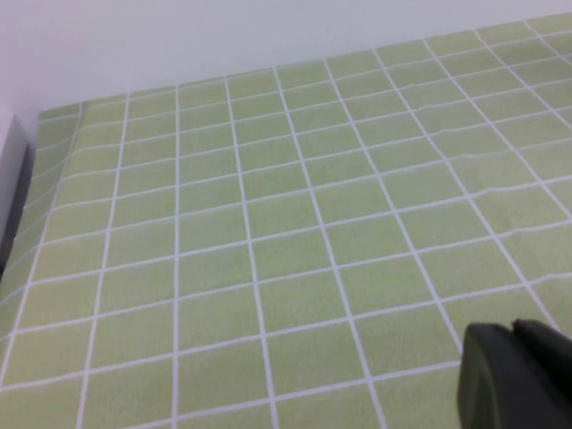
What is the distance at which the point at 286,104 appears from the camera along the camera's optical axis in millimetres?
570

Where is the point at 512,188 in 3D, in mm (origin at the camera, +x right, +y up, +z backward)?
(159, 18, -416)

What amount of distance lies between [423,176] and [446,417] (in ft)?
0.672

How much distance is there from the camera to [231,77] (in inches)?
25.08

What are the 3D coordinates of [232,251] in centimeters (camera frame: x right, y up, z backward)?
(-3.7, -2.5, -40.5)

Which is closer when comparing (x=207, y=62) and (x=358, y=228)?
(x=358, y=228)

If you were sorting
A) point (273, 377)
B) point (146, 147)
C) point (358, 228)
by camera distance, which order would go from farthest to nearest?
point (146, 147), point (358, 228), point (273, 377)

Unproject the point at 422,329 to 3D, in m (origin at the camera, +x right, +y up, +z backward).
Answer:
(0.076, -0.064, -0.328)

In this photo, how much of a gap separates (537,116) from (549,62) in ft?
0.336

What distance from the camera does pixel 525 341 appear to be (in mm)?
103

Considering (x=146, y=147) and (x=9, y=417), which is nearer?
(x=9, y=417)

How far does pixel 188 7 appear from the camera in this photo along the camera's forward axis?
0.587 m

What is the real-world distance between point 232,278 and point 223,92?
285mm

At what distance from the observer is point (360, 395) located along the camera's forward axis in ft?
0.982

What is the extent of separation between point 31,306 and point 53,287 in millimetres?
18

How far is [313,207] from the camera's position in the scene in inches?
17.02

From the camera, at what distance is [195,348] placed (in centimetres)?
33.9

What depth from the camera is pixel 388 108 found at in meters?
0.534

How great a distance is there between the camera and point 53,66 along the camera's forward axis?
61.2cm

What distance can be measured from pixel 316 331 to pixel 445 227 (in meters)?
0.120

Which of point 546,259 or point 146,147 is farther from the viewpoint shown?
point 146,147

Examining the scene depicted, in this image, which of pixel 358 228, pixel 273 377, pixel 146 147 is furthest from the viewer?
pixel 146 147

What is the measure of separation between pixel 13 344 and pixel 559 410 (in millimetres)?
355
